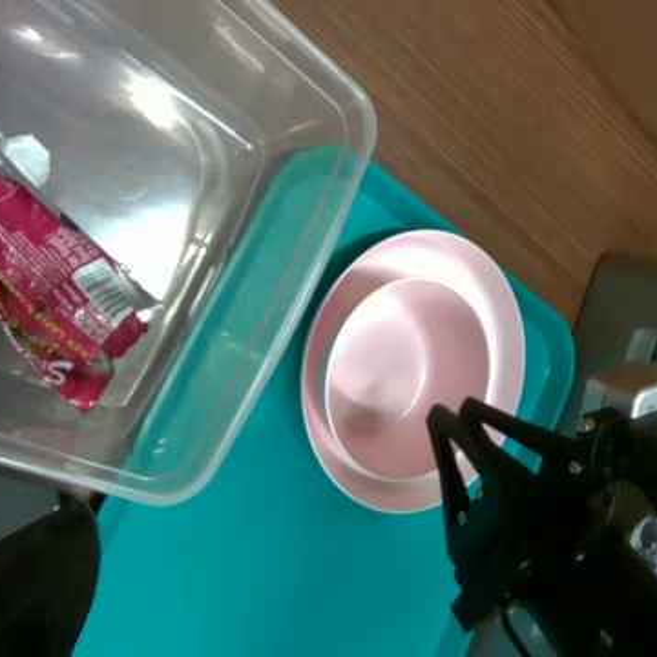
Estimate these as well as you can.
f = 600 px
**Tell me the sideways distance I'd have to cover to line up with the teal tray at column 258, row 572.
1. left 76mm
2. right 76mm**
1. left 76mm

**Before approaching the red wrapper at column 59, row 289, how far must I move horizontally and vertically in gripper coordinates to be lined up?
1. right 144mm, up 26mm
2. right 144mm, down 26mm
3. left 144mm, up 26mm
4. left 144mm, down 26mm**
4. left 144mm, down 26mm

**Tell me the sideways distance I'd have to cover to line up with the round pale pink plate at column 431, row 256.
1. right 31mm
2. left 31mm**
1. right 31mm

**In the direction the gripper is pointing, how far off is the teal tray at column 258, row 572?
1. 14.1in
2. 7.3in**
2. 7.3in

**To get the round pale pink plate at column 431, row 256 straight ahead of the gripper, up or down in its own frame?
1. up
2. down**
2. down

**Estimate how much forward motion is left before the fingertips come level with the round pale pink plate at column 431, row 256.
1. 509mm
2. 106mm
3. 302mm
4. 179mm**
3. 302mm

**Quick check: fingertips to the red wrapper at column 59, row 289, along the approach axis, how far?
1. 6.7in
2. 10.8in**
1. 6.7in

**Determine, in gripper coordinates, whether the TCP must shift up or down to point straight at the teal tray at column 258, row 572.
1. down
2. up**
1. down

